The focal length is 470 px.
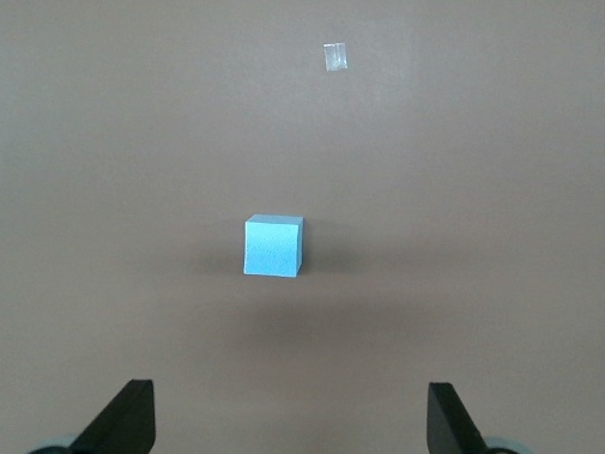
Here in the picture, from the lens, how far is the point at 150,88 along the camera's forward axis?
54.9 centimetres

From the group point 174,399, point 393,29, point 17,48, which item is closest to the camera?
point 393,29

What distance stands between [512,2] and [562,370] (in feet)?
1.48

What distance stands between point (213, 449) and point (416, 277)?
13.97 inches

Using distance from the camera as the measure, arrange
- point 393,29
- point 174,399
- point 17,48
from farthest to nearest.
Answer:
point 174,399, point 17,48, point 393,29

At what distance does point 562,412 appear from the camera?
587 millimetres

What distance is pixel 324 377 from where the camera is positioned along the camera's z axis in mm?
600

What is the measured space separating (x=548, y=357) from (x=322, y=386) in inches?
11.36

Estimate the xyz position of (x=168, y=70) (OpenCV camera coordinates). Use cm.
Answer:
(-15.6, -18.3, 54.3)

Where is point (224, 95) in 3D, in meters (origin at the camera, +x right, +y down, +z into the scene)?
(-0.091, -0.155, 0.544)

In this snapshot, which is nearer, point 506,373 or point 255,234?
point 255,234

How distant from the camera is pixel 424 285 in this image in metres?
0.57

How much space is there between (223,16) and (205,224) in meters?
0.24

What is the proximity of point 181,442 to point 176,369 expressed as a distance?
10.5 cm

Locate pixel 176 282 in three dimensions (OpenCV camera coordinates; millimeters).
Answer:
(-157, 69, 591)

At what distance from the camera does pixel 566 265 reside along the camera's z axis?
1.815 ft

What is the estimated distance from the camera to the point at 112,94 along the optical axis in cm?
55.3

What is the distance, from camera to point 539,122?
1.719ft

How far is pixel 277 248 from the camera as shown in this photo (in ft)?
1.70

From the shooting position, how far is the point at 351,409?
605mm

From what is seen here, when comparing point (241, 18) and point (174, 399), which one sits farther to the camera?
point (174, 399)

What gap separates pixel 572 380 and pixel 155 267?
0.55 m

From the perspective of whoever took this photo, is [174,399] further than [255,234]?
Yes
